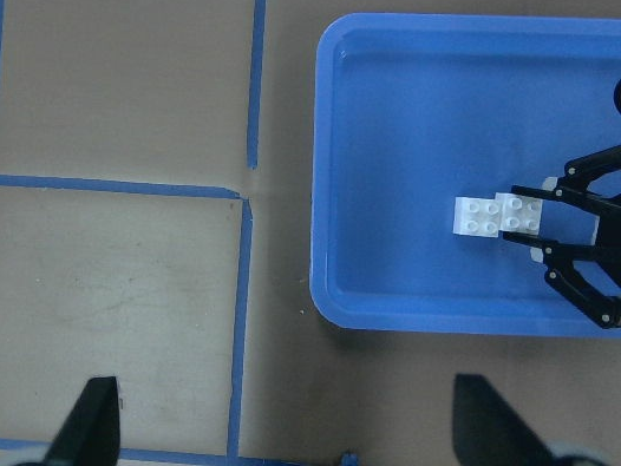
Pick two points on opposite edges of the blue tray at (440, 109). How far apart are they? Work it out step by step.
Real size ≈ 26.4 cm
Edges: (465, 332), (472, 16)
Size in pixels = √((472 - 465)² + (332 - 16)²) = 316 px
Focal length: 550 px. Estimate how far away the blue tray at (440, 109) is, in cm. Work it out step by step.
Depth = focal length × real size / size in pixels = 550 × 26.4 / 316 = 45.9 cm
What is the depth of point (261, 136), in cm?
49.5
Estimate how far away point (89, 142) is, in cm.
50.0
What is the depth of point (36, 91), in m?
0.503
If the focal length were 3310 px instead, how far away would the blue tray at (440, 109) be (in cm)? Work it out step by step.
Depth = focal length × real size / size in pixels = 3310 × 26.4 / 316 = 276.5 cm
